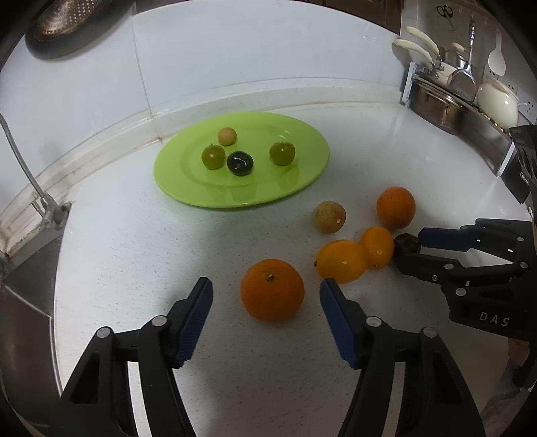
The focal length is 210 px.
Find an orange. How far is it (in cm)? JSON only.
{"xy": [272, 288], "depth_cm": 11.5}
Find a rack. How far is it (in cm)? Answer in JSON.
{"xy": [409, 84], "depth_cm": 41.1}
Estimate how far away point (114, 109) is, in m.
0.235
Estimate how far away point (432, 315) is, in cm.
12.1
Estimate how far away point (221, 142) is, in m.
0.258
